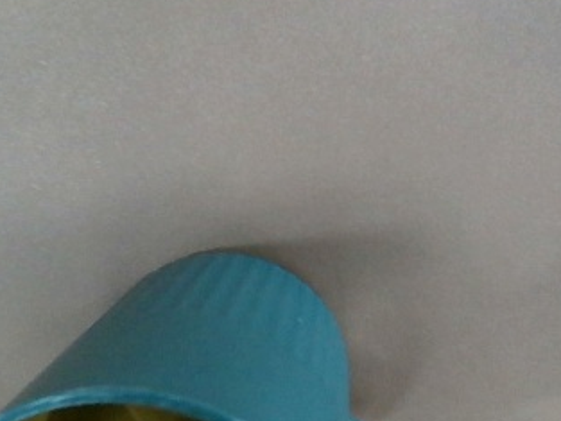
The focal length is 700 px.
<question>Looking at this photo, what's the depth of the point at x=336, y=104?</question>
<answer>about 196 mm</answer>
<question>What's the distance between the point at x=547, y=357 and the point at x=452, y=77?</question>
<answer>about 89 mm</answer>
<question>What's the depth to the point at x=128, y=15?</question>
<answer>about 199 mm</answer>
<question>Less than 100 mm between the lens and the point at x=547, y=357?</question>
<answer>no</answer>
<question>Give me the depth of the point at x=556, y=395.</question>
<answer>about 204 mm</answer>
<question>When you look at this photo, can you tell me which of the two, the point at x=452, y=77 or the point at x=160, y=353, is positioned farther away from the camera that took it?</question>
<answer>the point at x=452, y=77</answer>
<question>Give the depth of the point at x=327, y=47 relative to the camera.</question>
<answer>about 193 mm</answer>
